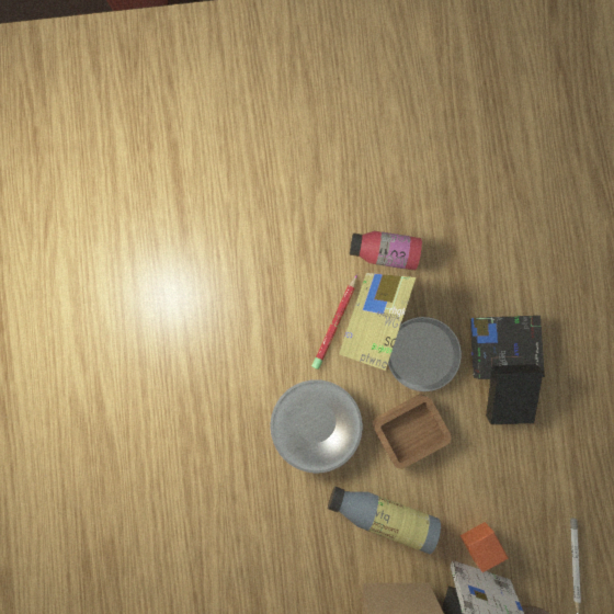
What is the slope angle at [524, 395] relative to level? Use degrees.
29

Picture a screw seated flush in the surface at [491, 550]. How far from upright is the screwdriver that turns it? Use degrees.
0

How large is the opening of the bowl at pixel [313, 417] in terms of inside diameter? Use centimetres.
11.2

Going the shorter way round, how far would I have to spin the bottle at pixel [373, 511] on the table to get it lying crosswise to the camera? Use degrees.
20

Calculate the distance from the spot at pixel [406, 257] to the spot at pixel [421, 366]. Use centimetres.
14.9

